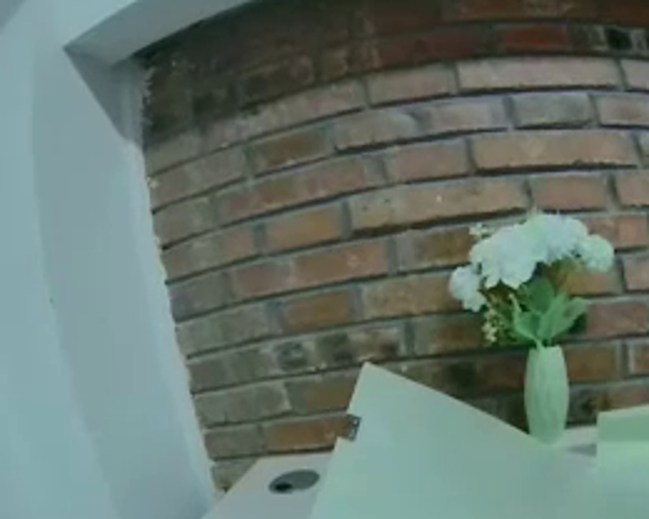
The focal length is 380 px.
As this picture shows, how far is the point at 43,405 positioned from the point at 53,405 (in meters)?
0.012

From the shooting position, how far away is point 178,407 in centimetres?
54.5

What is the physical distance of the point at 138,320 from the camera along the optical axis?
1.753ft

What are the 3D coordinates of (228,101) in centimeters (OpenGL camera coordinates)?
(-14.4, 24.5, -60.0)

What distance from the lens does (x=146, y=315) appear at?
1.804ft

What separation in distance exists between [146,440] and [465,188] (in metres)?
0.555

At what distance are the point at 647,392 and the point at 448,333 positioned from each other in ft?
1.028

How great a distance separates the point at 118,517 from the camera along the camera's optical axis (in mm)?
373

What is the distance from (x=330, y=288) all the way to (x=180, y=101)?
0.389 m

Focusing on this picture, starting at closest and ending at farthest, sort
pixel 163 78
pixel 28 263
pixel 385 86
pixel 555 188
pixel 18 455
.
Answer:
pixel 18 455, pixel 28 263, pixel 555 188, pixel 385 86, pixel 163 78

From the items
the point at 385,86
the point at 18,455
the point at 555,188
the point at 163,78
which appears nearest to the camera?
the point at 18,455

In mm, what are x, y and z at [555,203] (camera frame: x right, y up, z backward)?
(300, 92, -476)

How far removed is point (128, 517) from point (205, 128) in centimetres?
56.8

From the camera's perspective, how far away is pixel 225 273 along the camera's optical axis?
0.570 m

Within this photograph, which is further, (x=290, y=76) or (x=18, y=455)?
(x=290, y=76)

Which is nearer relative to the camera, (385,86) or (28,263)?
(28,263)

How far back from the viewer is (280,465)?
0.482 meters

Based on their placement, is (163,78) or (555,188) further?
(163,78)

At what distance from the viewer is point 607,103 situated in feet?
1.555

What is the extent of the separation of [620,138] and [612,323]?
0.260 meters

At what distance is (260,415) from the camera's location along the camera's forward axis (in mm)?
535

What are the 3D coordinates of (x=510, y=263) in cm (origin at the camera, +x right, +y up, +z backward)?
(18.7, 0.5, -36.9)

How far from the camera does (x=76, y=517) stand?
0.330 m
